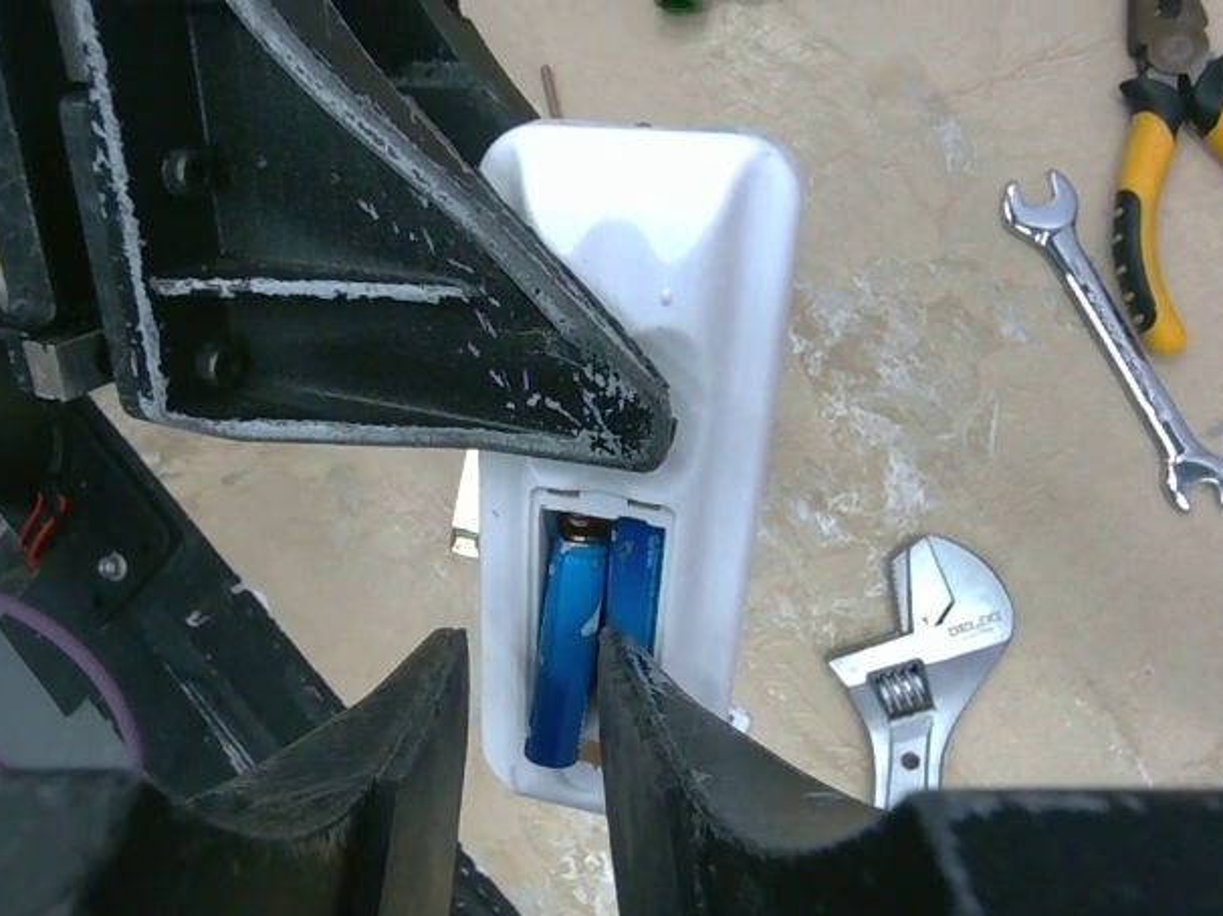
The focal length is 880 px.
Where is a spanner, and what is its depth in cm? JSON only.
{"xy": [1044, 222], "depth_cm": 31.8}
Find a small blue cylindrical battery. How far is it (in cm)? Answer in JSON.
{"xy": [576, 580], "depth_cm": 15.1}
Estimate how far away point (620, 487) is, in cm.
14.1
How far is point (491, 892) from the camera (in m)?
0.384
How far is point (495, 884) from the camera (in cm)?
38.3
